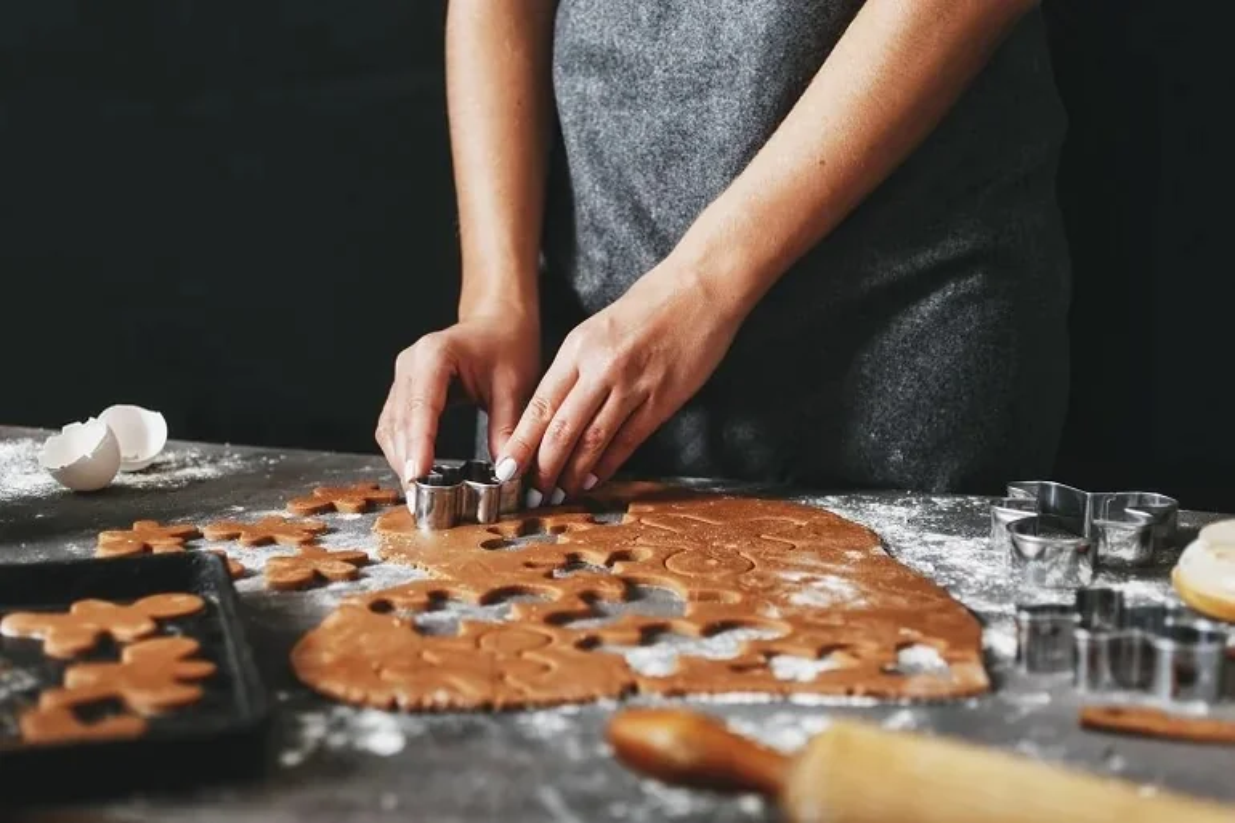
[request] How far does the white eggshell at [82, 456] lie from the point of view of this shot?
[1] 4.1 ft
[2] 8.1 ft
[3] 2.1 ft
[reply] [1]
[request] I need to know which of pixel [725, 32] and the gingerbread man cutout at [137, 677] is farther from the camera.
[1] pixel [725, 32]
[2] the gingerbread man cutout at [137, 677]
[reply] [1]
[request] How much is the distance from pixel [478, 159] to the gingerbread man cutout at [137, 677]?
[1] 0.2 ft
[2] 0.4 ft
[3] 0.9 ft
[4] 2.0 ft
[reply] [4]
[request] Camera distance of pixel [1112, 218]?
[1] 2.7 ft
[2] 5.3 ft
[3] 3.8 ft
[4] 1.9 ft
[reply] [2]
[request] Estimate depth: pixel [554, 477].
[1] 7.7 ft
[2] 3.9 ft
[3] 14.9 ft
[4] 29.2 ft
[reply] [2]
[request] Depth reading at pixel [478, 159]?
[1] 4.6 ft
[2] 6.4 ft
[reply] [1]
